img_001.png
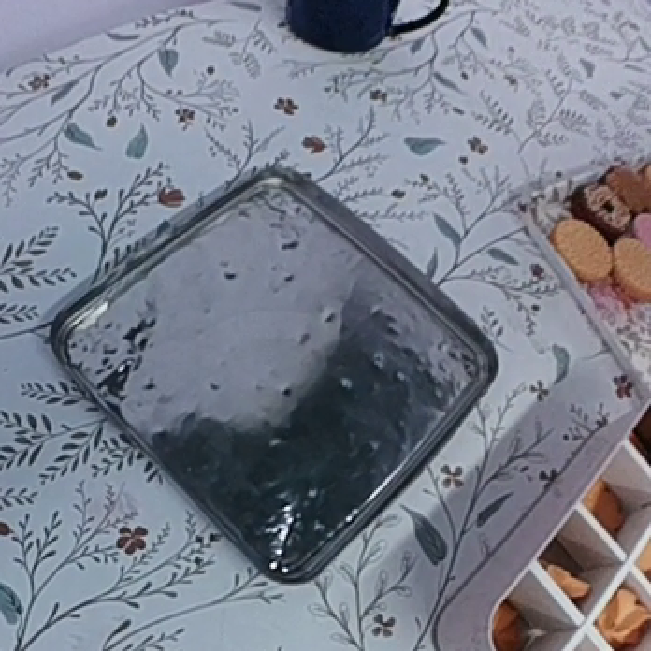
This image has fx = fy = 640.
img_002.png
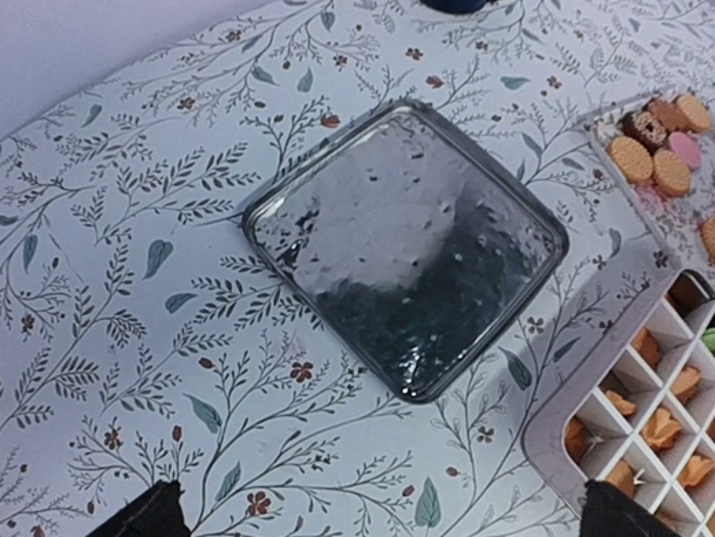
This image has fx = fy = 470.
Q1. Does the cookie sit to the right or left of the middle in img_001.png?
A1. right

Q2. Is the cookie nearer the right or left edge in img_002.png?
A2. right

